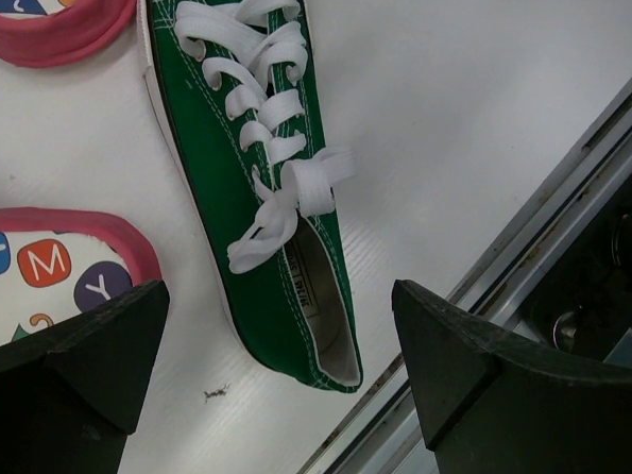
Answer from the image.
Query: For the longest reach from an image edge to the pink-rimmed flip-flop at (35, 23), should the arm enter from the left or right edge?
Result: Right
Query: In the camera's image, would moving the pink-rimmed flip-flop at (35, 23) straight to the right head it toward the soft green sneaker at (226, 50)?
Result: Yes
